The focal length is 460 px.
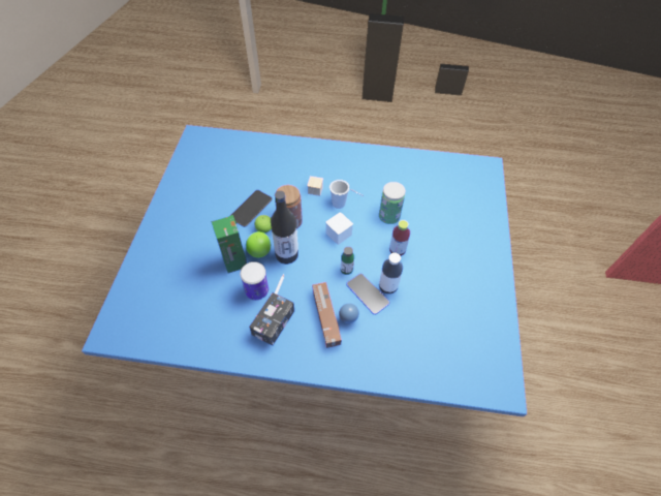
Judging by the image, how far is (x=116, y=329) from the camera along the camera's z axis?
1.37 m

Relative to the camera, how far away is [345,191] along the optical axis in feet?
5.29

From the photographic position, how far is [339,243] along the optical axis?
5.062 ft

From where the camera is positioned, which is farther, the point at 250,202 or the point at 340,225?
the point at 250,202

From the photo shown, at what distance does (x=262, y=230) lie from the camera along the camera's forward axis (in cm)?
153.6

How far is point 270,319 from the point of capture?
1.32m

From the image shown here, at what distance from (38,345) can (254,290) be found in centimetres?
145.4

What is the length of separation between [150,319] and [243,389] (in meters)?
0.83

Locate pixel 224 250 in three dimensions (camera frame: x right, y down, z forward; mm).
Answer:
(-315, 8, 1375)

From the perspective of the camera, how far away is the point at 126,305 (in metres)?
1.41

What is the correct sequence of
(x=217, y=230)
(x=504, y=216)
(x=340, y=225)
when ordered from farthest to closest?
(x=504, y=216), (x=340, y=225), (x=217, y=230)

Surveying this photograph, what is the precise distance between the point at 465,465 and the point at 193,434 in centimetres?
114.9

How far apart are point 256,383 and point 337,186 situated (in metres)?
1.03

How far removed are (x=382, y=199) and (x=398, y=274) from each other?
0.948 ft

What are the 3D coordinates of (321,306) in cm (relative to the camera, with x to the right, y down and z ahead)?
(-2.6, 17.4, 137.5)

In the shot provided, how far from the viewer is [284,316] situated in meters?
1.33

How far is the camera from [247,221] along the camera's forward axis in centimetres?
158.7

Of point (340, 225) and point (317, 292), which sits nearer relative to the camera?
point (317, 292)

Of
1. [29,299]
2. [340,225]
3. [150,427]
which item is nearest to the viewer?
[340,225]

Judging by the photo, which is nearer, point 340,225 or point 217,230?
point 217,230

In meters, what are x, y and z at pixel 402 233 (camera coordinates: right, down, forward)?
(0.223, -0.046, 1.432)

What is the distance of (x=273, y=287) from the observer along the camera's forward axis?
57.16 inches

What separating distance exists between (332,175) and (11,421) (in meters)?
1.74
